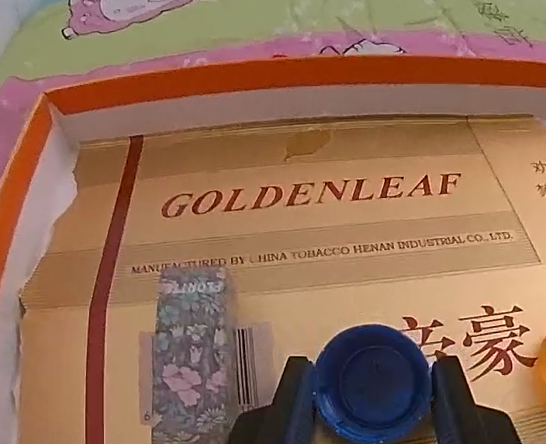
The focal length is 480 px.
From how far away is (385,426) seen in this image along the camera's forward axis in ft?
0.363

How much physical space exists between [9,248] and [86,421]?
2.59 inches

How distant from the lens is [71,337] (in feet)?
0.466

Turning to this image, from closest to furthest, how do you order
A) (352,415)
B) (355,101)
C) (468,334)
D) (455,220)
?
(352,415), (468,334), (455,220), (355,101)

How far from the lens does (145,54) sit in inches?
10.14

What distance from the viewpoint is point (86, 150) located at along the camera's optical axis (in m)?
0.203

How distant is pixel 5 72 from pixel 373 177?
0.826 ft

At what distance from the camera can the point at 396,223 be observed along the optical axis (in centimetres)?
16.3

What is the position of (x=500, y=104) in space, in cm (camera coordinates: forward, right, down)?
(19.3, 10.0, -5.5)

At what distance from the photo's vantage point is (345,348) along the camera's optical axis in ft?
0.381

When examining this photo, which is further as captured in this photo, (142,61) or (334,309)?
(142,61)

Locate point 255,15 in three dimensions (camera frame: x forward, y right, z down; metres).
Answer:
(0.276, -0.015, -0.127)

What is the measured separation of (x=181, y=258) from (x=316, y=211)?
5.0cm

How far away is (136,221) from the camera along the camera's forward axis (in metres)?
0.173

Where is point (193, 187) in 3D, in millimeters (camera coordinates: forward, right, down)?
(182, -31, -13)

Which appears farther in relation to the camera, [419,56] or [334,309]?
[419,56]

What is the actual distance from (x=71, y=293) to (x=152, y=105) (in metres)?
0.084

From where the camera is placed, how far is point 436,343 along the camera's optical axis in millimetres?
131

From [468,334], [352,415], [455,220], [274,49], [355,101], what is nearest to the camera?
[352,415]

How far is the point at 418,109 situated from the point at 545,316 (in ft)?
0.345

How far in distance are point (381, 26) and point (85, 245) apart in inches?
7.90

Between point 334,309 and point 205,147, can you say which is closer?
point 334,309

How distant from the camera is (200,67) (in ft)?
0.594
